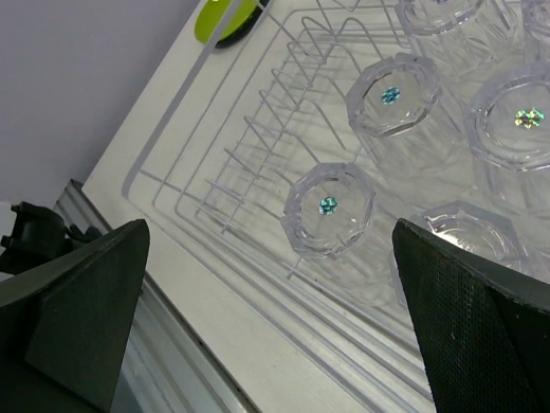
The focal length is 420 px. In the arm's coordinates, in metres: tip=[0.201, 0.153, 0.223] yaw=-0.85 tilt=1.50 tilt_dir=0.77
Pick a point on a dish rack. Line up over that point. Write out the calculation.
Dish rack: at (269, 113)
Where the gripper would land: (460, 326)
Offset right in the picture ≈ -0.166 m
Offset up in the picture ≈ 0.284 m
Picture right, in the arm's axes = (cos(yaw), sin(yaw)) = (cos(-0.85), sin(-0.85)) = (0.660, -0.751)
Picture up, in the arm's axes = (-sin(yaw), cos(yaw)) = (0.751, 0.660)
Move = offset right × picture right + offset up × picture up = -0.166 × (0.660, -0.751) + 0.284 × (0.751, 0.660) = (0.104, 0.312) m
Target = tip + move = (0.201, 0.153) + (0.104, 0.312) = (0.305, 0.465) m
Length of the move = √(0.104² + 0.312²) = 0.329 m
Already lined up (within 0.02 m)? 0.329 ≥ 0.02, so no
